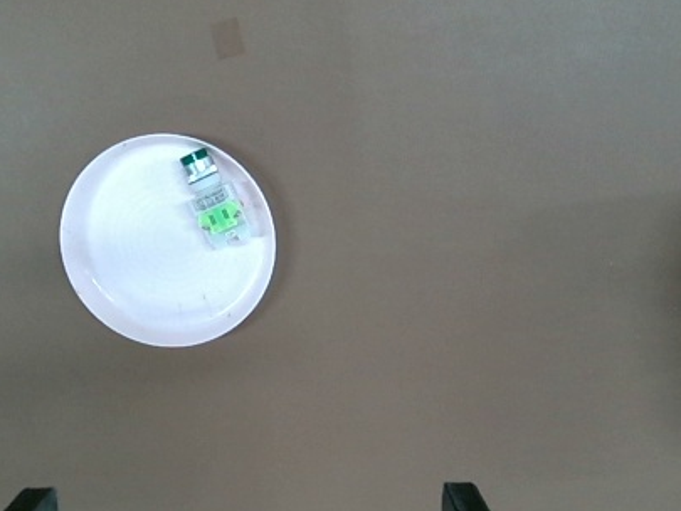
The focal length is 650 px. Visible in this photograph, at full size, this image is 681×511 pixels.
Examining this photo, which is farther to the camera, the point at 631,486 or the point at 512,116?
the point at 631,486

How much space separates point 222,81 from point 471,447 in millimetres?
396

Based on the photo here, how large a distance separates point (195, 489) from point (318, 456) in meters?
0.122

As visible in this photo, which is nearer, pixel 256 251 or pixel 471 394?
pixel 256 251

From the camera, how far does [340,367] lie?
59.0cm

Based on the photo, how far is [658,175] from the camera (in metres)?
0.564

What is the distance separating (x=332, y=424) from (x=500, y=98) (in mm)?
322

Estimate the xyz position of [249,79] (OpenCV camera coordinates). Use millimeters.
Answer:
(-76, -146, 537)

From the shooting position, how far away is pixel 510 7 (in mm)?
533

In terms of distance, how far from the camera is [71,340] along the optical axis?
1.897 feet

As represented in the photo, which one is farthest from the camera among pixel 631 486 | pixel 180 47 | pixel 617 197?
pixel 631 486

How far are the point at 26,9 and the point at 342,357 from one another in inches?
15.79

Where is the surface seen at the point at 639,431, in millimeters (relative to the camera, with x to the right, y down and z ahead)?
(271, 160, 610)

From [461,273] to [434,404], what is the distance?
124 mm

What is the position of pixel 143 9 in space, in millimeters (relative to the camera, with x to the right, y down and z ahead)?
(-162, -203, 524)

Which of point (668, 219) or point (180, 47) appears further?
point (668, 219)

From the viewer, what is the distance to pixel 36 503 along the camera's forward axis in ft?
0.442

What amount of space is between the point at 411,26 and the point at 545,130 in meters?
0.141

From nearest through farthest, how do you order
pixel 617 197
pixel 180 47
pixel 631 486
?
pixel 180 47 → pixel 617 197 → pixel 631 486

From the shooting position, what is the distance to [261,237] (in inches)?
21.82

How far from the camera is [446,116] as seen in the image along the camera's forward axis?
549mm

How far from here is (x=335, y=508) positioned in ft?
2.028

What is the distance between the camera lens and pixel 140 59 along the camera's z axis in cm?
53.1
